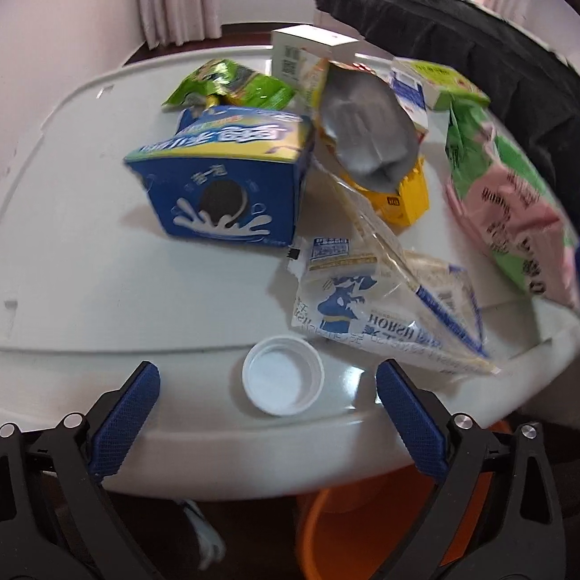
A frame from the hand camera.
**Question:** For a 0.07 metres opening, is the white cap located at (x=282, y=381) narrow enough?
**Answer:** yes

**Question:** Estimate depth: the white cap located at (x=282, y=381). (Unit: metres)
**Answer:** 0.113 metres

